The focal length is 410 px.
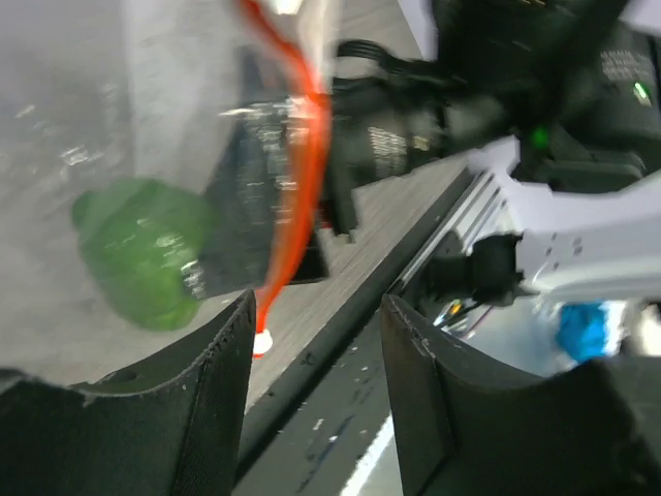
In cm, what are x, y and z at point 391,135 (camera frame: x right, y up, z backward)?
(3.0, 5.7, -20.3)

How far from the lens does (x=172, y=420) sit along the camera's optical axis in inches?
2.47

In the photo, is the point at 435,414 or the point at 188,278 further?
the point at 188,278

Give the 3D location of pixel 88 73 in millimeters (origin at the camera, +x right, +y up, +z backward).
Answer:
(-199, 144, -328)

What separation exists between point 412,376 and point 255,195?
120mm

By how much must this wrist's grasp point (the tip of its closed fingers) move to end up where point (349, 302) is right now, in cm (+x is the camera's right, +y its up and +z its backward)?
(2.5, -4.4, -34.0)

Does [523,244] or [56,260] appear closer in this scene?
[56,260]

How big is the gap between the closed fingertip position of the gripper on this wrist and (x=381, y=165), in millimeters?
91

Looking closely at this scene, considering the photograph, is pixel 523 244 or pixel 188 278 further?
pixel 523 244

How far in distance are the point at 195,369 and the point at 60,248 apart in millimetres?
280

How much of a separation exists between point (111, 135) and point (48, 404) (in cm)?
34.9

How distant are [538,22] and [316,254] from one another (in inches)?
5.44

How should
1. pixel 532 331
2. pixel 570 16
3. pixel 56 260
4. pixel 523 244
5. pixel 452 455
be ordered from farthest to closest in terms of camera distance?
pixel 532 331
pixel 523 244
pixel 56 260
pixel 570 16
pixel 452 455

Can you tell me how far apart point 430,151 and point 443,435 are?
16.9 centimetres

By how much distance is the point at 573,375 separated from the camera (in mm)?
41

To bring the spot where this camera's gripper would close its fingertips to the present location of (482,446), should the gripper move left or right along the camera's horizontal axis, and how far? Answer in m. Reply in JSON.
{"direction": "right", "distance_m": 0.025}

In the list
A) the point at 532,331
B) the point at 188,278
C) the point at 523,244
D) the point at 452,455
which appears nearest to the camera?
the point at 452,455

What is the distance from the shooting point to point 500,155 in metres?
0.762

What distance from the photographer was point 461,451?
2.51 inches

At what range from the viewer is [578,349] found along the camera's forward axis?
0.824 meters

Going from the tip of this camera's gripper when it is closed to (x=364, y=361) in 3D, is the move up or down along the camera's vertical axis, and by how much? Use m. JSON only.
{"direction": "down", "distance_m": 0.114}

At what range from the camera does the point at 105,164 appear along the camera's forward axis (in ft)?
1.071

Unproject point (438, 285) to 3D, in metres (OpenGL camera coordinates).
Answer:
(0.150, -0.050, -0.570)

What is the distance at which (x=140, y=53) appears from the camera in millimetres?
362

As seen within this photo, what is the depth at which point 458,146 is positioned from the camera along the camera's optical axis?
217mm

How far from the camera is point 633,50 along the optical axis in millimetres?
203

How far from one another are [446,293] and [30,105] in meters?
0.499
